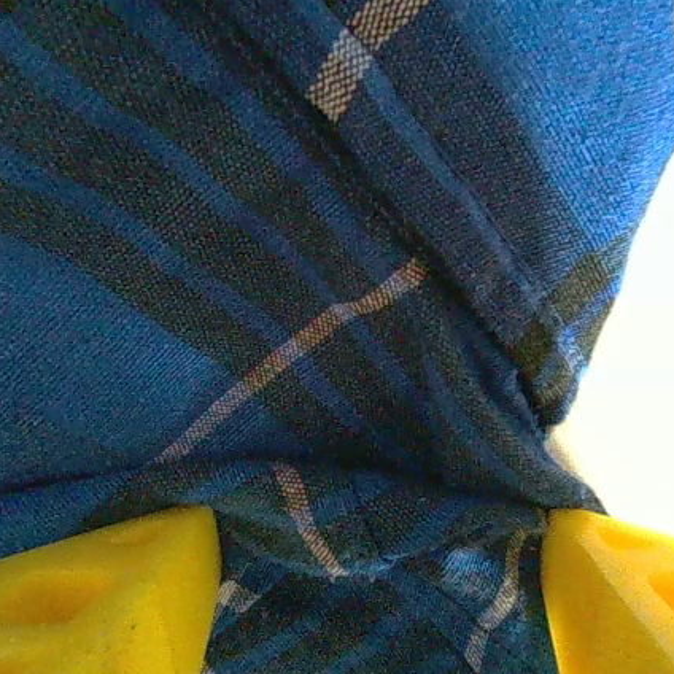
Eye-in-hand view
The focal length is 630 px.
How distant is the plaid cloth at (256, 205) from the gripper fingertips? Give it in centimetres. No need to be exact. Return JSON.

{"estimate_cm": 5}

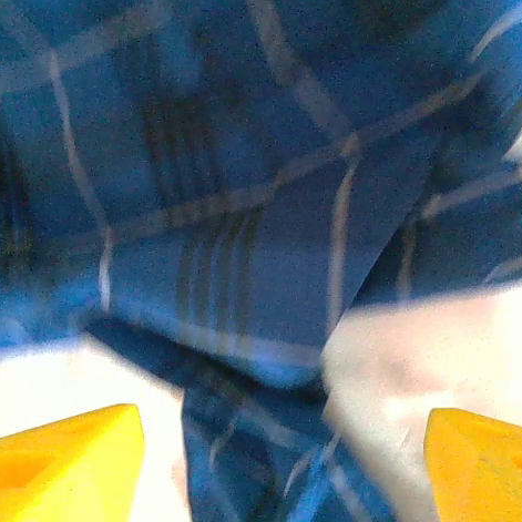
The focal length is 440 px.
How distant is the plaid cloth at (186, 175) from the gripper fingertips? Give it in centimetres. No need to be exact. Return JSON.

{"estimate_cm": 18}

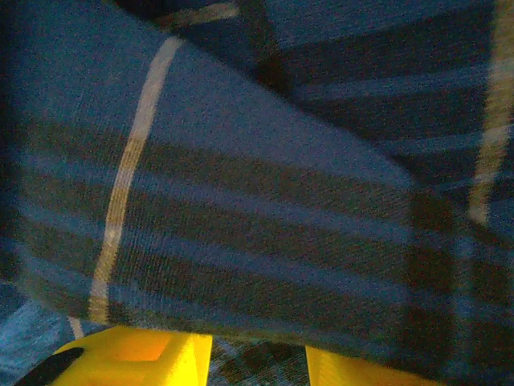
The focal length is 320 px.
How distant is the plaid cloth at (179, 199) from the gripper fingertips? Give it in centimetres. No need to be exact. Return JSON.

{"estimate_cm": 5}

